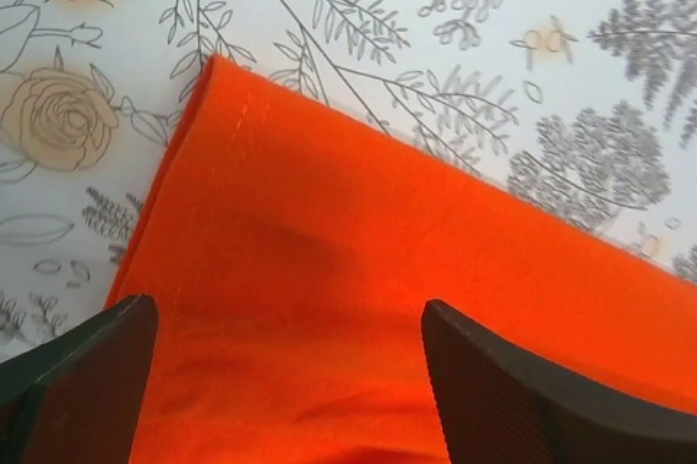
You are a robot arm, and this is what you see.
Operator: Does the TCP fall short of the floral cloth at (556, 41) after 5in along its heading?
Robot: No
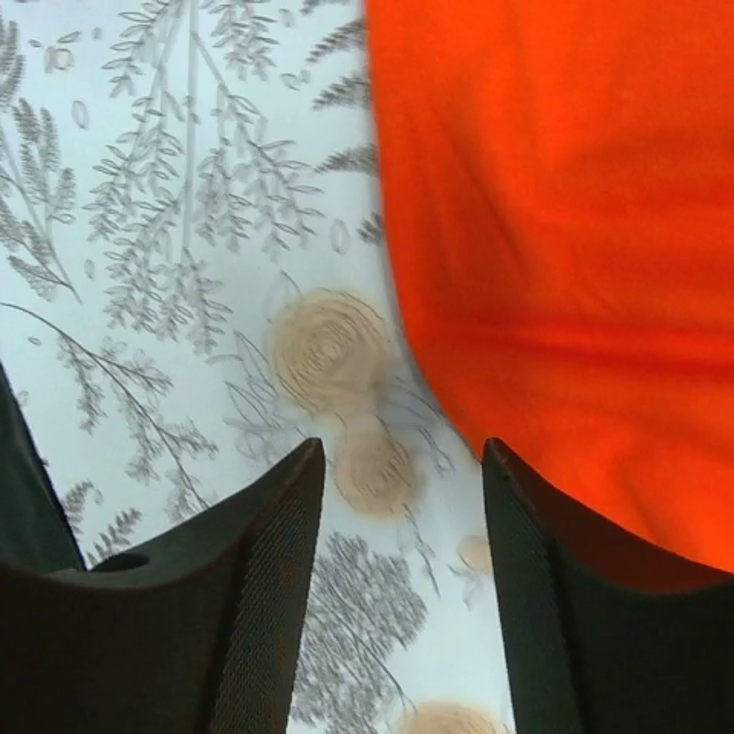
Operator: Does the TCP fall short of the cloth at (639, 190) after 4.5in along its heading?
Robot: No
